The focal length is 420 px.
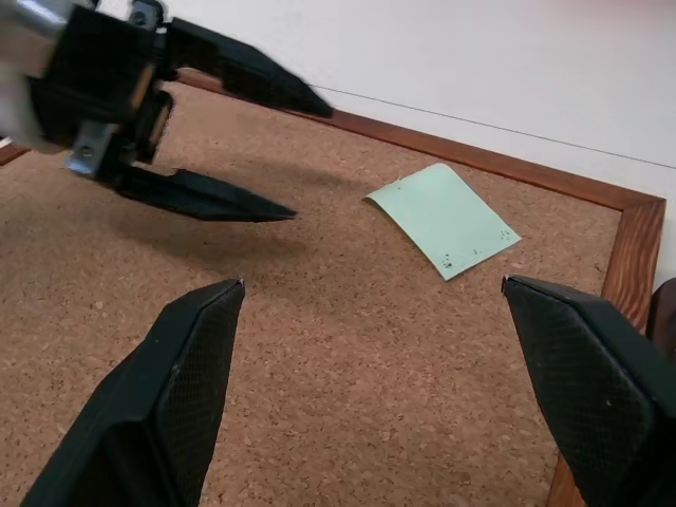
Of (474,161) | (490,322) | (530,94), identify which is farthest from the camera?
(530,94)

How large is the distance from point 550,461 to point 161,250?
19.4cm

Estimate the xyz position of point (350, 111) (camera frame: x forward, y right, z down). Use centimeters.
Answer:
(31.1, 1.3, -10.7)

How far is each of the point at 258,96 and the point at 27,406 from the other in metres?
0.17

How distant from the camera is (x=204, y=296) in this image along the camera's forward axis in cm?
8.5

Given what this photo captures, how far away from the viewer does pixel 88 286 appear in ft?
0.67

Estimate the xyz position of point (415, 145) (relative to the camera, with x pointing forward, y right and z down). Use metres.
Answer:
(0.260, 0.052, -0.068)

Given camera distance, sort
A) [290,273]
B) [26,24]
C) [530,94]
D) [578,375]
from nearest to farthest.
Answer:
[578,375], [26,24], [290,273], [530,94]

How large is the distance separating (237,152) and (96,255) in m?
0.10

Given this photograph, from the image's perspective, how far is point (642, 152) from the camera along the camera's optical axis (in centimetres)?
26.3

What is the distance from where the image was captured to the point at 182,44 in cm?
18.0

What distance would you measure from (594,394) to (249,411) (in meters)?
0.12

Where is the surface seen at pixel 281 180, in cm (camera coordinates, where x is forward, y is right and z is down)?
(24.8, -3.0, -4.4)

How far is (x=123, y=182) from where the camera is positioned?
17.4 centimetres

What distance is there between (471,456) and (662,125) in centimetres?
27.7

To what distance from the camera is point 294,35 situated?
0.41m

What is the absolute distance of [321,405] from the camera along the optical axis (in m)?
0.16

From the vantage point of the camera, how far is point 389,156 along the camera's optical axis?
0.26 metres

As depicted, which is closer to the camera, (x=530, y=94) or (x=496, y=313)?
(x=496, y=313)

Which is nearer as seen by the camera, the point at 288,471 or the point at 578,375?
the point at 578,375

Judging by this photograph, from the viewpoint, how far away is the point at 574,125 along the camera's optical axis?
28.7 cm

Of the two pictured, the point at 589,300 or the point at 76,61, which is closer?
the point at 589,300

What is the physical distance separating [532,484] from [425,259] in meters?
0.10
